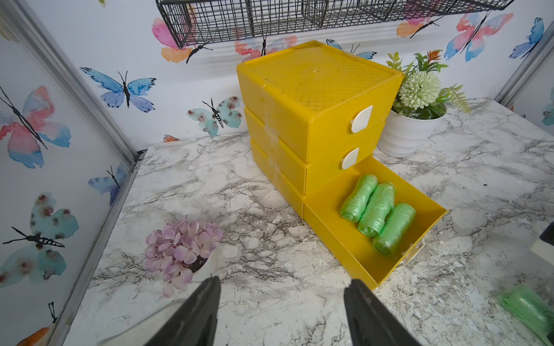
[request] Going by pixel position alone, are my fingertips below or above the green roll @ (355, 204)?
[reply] Below.
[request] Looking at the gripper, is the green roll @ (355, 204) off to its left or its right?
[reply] Right.
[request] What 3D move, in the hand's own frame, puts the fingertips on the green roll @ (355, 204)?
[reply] 142mm to the right, 123mm down and 243mm forward.
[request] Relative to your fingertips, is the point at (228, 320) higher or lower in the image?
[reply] Lower.
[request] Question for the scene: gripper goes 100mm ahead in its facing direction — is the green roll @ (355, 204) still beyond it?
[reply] Yes.
